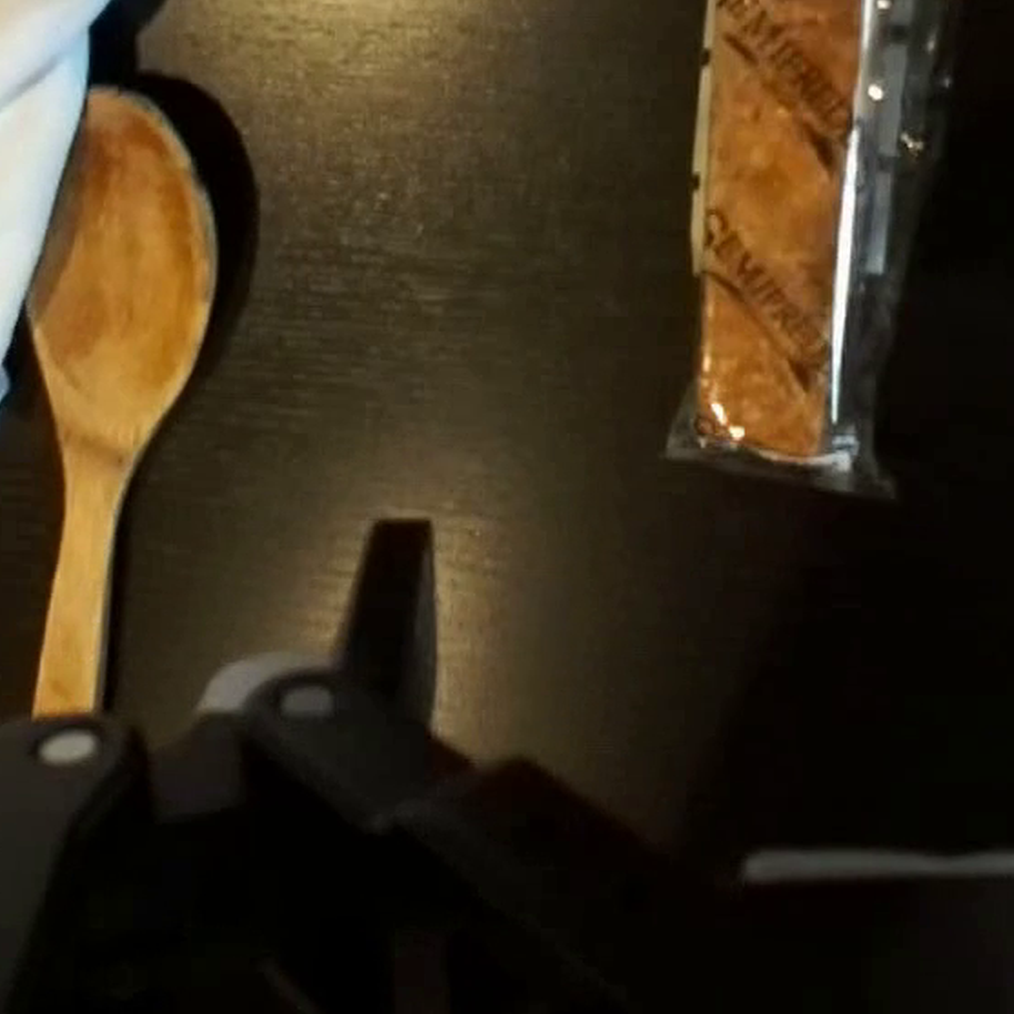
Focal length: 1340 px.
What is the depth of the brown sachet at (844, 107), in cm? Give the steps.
Real size ≈ 4.6 cm
Endpoints: (699, 95), (945, 116)
Size in the image = √((945 - 699)² + (116 - 95)²) = 247 px
Depth = focal length · real size / size in the image = 1340 · 4.6 / 247 = 25.0 cm
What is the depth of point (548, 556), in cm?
30.4
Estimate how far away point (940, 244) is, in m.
0.250
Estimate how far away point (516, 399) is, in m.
0.287
